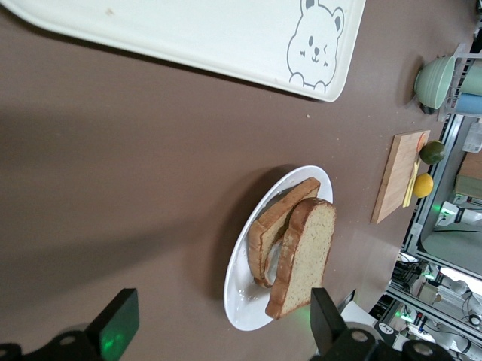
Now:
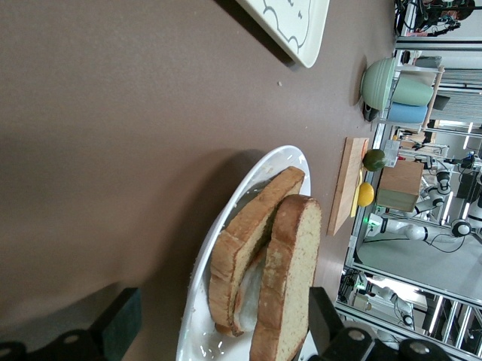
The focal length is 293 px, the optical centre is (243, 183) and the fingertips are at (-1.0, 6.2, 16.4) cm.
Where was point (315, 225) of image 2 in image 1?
[328, 219]
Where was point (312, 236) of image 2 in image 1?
[324, 227]
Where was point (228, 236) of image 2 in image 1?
[258, 224]
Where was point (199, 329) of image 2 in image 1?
[242, 278]
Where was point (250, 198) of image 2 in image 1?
[277, 200]
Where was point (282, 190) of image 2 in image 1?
[300, 195]
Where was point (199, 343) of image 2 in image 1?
[241, 286]
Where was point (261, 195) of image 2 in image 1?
[285, 198]
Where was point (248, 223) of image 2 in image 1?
[271, 217]
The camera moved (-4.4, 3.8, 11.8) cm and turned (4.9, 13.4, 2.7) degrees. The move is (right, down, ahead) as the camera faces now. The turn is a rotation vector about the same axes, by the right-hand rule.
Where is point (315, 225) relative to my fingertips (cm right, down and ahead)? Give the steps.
In image 1: (328, 219)
Lens distortion: small
Without the rotation = (328, 219) rotated by (-4.9, -13.4, -2.7) degrees = (260, 241)
Parallax in x = 260 − 315 = -55 px
Pixels from centre = 260 − 243 = 17 px
Depth = (focal length × move right − pixels from centre × move ahead) / parallax = (293 × (-4.4) − 17 × 11.8) / (-55) = (-1289.2 − 200.6) / (-55) = -1489.8 / (-55) = 27.1 cm
Right of the camera = (x − centre x) × depth / focal length = (315 − 243) × 27.1 / 293 = 6.7 cm
Down from the camera = (y − centre y) × depth / focal length = (225 − 183) × 27.1 / 293 = 3.9 cm
Offset = (right, down, depth) − fingertips = (6.7, 3.9, 27.1) − (-1.0, 6.2, 16.4) = (7.7, -2.3, 10.7) cm
Between the fingers? no
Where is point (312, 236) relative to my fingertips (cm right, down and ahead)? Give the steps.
In image 1: (324, 227)
Lens distortion: small
Without the rotation = (324, 227) rotated by (-4.9, -13.4, -2.7) degrees = (257, 249)
Parallax in x = 257 − 312 = -55 px
Pixels from centre = 257 − 243 = 14 px
Depth = (focal length × move right − pixels from centre × move ahead) / parallax = (293 × (-4.4) − 14 × 11.8) / (-55) = (-1289.2 − 165.2) / (-55) = -1454.4 / (-55) = 26.4 cm
Right of the camera = (x − centre x) × depth / focal length = (312 − 243) × 26.4 / 293 = 6.2 cm
Down from the camera = (y − centre y) × depth / focal length = (236 − 183) × 26.4 / 293 = 4.8 cm
Offset = (right, down, depth) − fingertips = (6.2, 4.8, 26.4) − (-1.0, 6.2, 16.4) = (7.2, -1.4, 10.0) cm
Between the fingers? no
